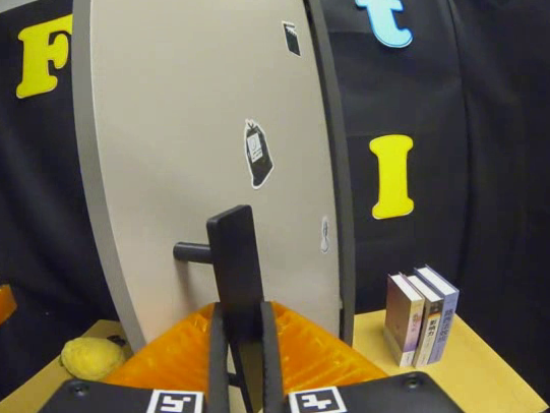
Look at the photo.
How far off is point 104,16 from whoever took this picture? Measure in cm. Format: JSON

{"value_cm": 9.0}

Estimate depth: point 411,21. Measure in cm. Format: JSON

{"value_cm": 91.0}

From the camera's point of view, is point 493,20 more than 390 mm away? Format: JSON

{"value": true}

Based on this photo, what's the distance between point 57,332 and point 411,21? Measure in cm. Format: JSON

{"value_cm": 179.8}

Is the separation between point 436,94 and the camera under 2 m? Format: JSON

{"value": true}

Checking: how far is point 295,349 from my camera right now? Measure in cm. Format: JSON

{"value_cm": 10.1}

